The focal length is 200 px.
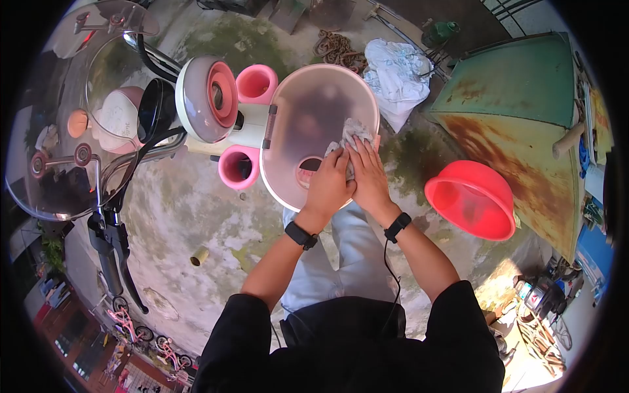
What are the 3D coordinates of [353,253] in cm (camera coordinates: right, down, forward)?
(14.1, 18.4, 65.5)

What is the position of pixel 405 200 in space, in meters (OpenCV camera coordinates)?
(0.619, 0.012, 1.220)

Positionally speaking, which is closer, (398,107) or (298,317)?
(298,317)

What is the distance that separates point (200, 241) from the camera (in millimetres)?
1392

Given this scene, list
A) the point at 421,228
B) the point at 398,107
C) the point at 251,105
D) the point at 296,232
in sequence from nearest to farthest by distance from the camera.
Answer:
the point at 296,232
the point at 251,105
the point at 398,107
the point at 421,228

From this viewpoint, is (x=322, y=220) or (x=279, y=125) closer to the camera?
(x=322, y=220)

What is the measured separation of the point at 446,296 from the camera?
0.863 feet

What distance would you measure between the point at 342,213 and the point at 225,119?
0.744 metres

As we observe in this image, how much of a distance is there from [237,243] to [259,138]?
43.26 inches

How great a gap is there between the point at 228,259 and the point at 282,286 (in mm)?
1260

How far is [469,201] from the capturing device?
3.498 feet

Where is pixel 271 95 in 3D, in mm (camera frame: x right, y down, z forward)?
(-101, -259, 452)

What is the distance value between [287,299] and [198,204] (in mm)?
1076

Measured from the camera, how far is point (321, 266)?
60.6 cm

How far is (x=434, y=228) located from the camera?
1.300m

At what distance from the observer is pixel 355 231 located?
2.389 feet

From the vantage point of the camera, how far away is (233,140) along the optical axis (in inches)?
18.04

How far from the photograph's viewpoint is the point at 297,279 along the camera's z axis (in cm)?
56.5

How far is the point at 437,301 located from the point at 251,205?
3.865 ft

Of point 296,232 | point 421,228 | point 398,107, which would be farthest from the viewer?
point 421,228

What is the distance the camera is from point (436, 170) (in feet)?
3.729

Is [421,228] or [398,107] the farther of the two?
[421,228]

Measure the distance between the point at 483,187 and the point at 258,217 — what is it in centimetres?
128.0
